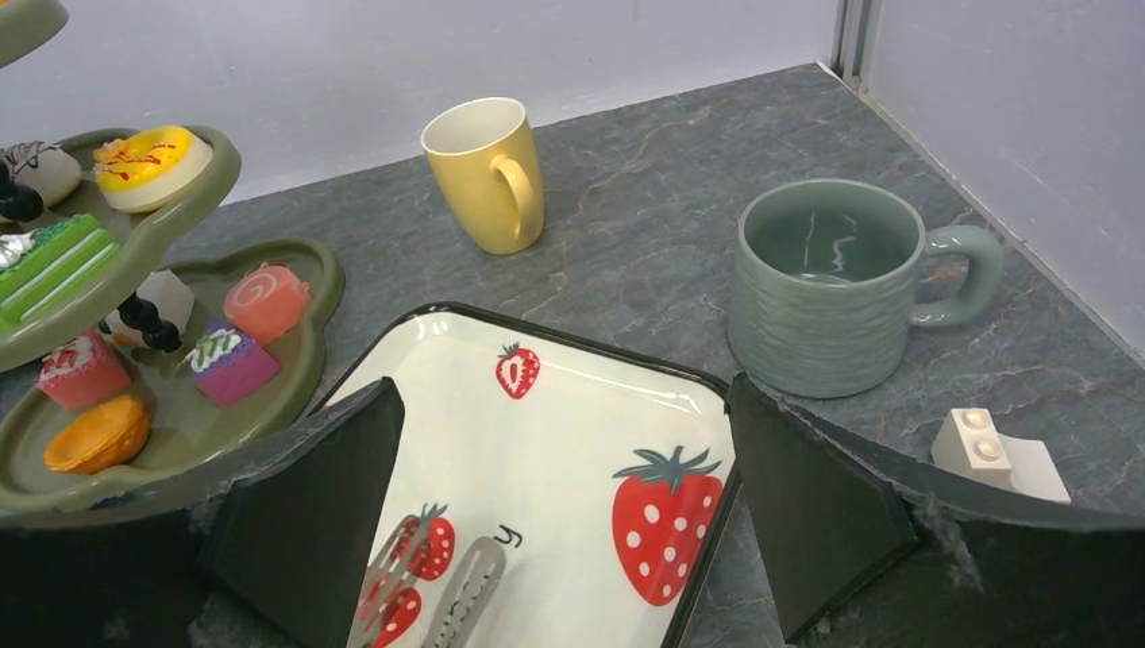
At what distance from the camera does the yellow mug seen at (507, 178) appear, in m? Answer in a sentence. The yellow mug seen at (507, 178) appears at a camera distance of 0.391 meters.
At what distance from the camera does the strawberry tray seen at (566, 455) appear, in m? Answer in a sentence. The strawberry tray seen at (566, 455) appears at a camera distance of 0.335 meters.
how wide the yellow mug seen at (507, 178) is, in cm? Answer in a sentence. Side to side, the width of the yellow mug seen at (507, 178) is about 7.5 centimeters.
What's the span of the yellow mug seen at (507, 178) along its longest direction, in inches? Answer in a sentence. Taking its longest dimension, the yellow mug seen at (507, 178) measures about 4.7 inches.
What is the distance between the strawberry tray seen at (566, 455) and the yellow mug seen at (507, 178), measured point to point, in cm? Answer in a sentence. The direct distance between the strawberry tray seen at (566, 455) and the yellow mug seen at (507, 178) works out to 18.6 centimeters.
